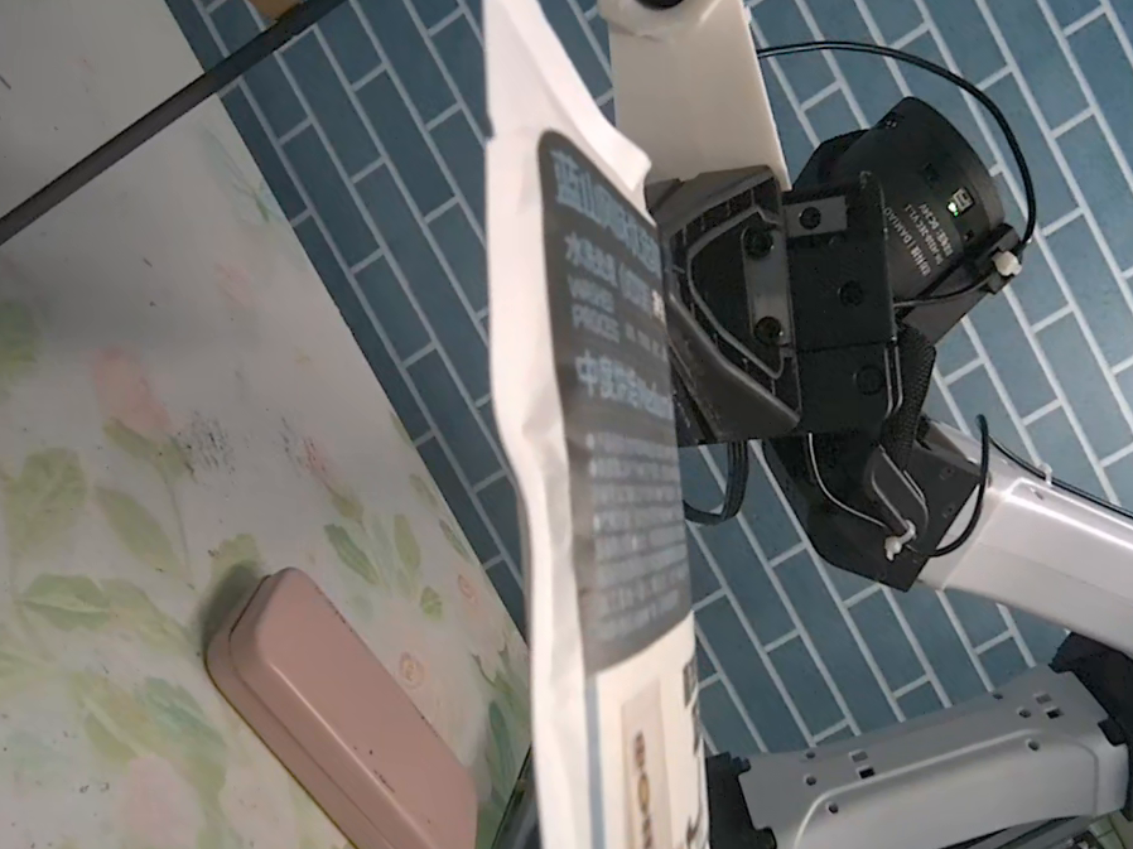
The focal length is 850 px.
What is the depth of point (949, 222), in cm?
28.9
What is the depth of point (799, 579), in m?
0.765
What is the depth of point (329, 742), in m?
0.368
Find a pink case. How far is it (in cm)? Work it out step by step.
Location: (299, 675)
Opposite edges: (300, 783), (406, 695)
Apparent span = sqrt((406 - 300)^2 + (783 - 695)^2) = 138 px
Physical span: about 6.3 cm
Distance from the camera = focal length * physical span / apparent span = 850 * 6.3 / 138 = 38.8 cm
